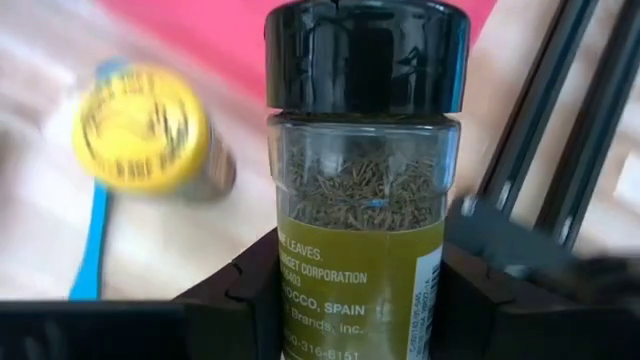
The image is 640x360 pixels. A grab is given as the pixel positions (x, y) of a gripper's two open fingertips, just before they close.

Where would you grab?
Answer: [[117, 211], [216, 89]]

